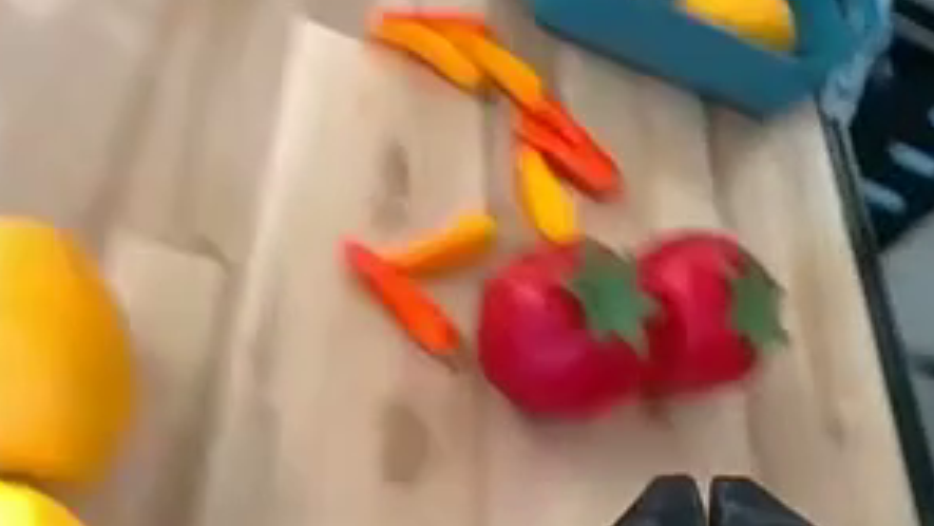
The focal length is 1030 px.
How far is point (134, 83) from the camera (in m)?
0.38
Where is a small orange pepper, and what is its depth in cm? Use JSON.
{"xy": [425, 42], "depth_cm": 46.5}
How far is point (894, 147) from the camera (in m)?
0.79
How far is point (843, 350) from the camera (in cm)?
52.3
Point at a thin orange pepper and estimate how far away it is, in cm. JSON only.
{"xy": [416, 312], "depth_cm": 38.4}
